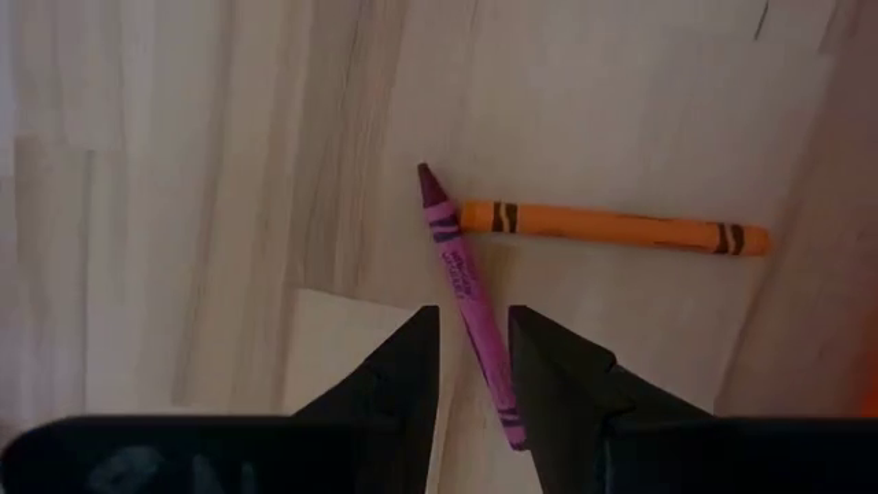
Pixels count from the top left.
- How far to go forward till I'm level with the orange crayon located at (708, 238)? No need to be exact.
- Approx. 2cm
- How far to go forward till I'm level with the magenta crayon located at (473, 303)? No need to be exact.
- Approx. 2cm
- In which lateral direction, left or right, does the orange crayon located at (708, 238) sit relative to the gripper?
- Right
